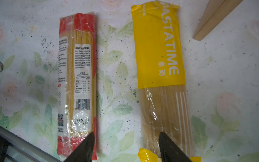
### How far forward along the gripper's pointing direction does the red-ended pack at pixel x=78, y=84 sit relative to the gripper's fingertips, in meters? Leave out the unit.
0.102

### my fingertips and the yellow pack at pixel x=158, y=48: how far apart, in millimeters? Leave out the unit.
132

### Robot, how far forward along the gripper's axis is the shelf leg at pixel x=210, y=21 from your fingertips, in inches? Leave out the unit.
3.5

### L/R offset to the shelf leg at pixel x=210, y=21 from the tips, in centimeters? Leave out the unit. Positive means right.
+11.8

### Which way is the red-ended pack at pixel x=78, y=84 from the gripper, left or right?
left

